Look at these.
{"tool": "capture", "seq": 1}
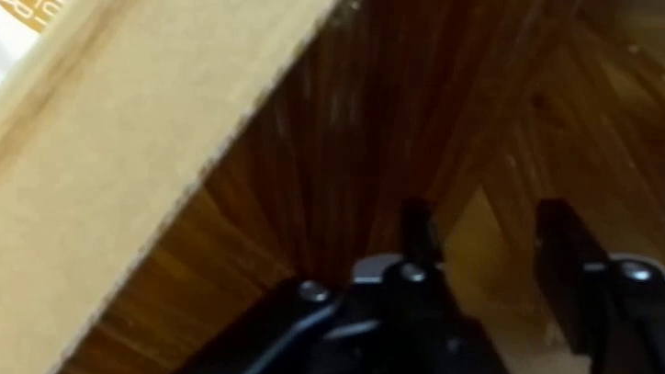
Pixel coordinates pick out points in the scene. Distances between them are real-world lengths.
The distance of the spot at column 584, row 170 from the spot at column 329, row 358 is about ten centimetres.
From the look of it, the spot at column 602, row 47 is seventeen centimetres from the camera.
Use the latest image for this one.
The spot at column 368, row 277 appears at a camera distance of fourteen centimetres.
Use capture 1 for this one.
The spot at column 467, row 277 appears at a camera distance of twenty-three centimetres.
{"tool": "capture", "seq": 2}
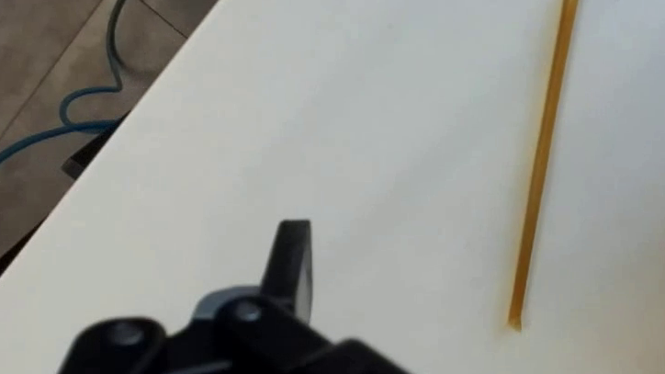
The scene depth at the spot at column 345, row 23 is twenty-seven centimetres.
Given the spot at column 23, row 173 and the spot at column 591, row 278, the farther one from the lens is the spot at column 23, row 173.
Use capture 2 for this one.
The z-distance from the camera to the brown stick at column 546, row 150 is twenty-nine centimetres.
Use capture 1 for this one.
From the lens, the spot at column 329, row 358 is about twelve centimetres away.
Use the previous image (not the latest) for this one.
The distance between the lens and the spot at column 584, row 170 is eighteen centimetres.
